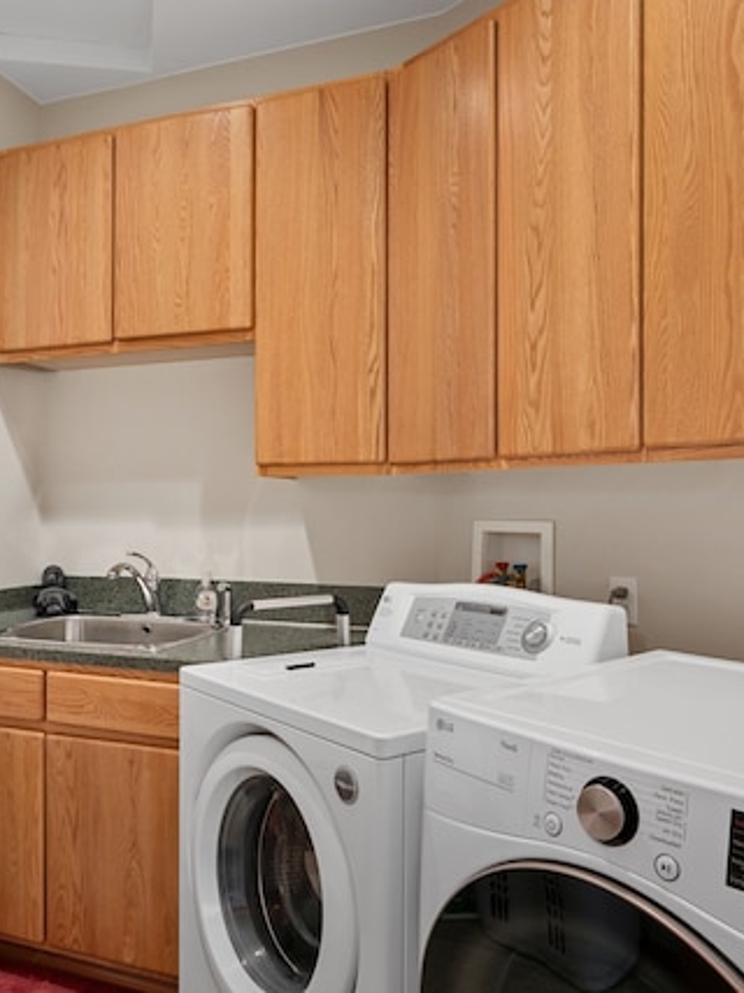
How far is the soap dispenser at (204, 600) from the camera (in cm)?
244.9
